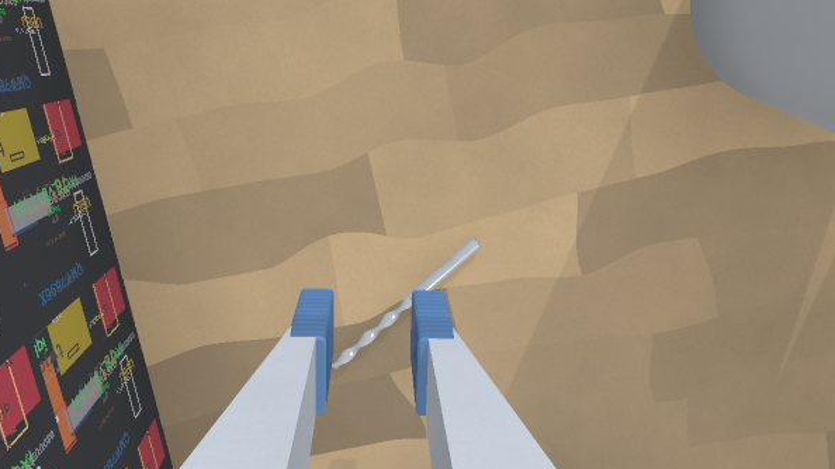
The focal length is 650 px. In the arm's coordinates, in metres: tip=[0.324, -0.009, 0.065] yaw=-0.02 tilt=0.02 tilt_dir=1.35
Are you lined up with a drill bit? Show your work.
Drill bit: at (406, 301)
Going straight down, the gripper lands at: (372, 272)
Error right in the image ≈ 0.011 m
Error up in the image ≈ -0.009 m
Image right, in the arm's axes = (cos(yaw), sin(yaw)) = (cos(-0.02), sin(-0.02)) = (1.000, -0.020)
Image up, in the arm's axes = (-sin(yaw), cos(yaw)) = (0.020, 1.000)
Move = error right · image right + error up · image up = 0.011 · (1.000, -0.020) + (-0.009) · (0.020, 1.000) = (0.011, -0.009) m
Goal = tip + move = (0.324, -0.009) + (0.011, -0.009) = (0.335, -0.018) m
Length of the move = √(0.011² + (-0.009)²) = 0.014 m
Lined up (within 0.02 m)? 0.014 < 0.02, so yes
